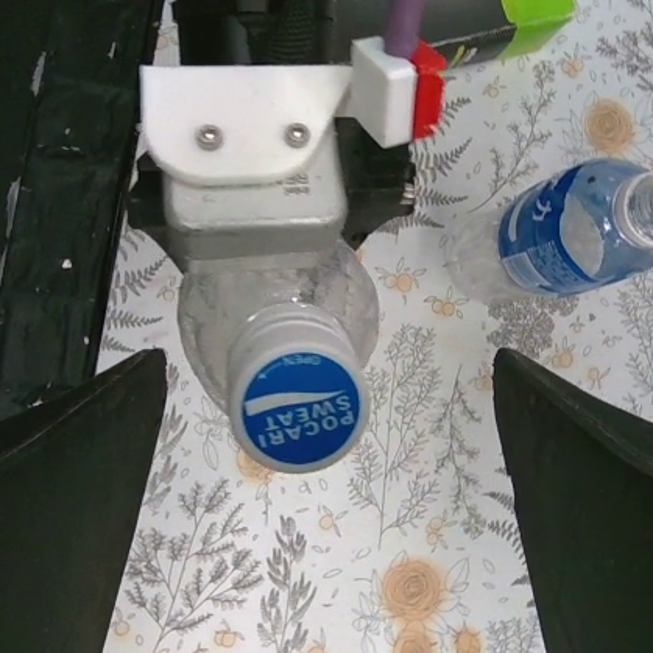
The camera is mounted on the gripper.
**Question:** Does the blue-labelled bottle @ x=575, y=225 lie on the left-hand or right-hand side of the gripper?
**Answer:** Right.

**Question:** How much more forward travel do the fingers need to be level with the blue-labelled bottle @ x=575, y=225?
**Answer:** 5 inches.

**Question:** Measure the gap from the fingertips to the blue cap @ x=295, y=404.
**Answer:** 1 inch.

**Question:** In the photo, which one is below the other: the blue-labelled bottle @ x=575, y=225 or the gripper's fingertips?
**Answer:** In the photo, the gripper's fingertips are below the blue-labelled bottle @ x=575, y=225.

